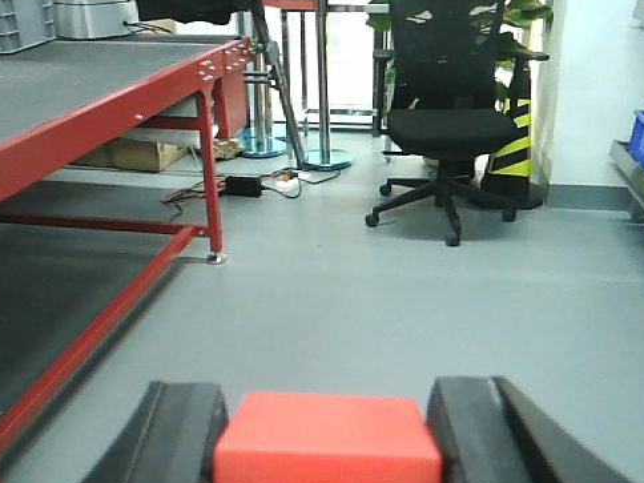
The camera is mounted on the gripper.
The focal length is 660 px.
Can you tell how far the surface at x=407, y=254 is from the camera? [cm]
About 251.9 centimetres.

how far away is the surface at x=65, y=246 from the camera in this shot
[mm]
About 2669 millimetres.

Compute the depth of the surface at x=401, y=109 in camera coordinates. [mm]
About 2867 millimetres.

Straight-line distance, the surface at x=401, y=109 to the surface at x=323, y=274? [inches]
About 35.8 inches.

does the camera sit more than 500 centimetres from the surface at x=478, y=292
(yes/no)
No.

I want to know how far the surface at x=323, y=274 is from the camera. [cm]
About 239.1 centimetres.

